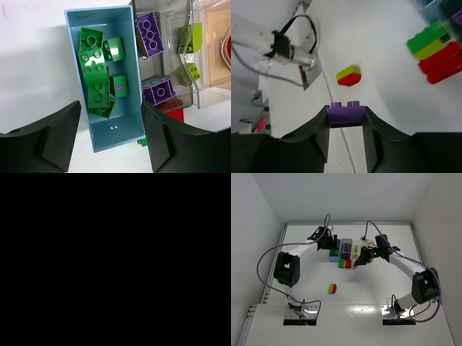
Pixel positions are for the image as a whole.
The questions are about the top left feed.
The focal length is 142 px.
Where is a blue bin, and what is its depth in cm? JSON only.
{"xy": [116, 130], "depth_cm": 21.1}
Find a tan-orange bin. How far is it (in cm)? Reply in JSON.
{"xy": [218, 47], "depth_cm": 28.6}
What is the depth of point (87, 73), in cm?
18.8
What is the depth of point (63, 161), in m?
0.104
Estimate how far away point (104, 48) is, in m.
0.200
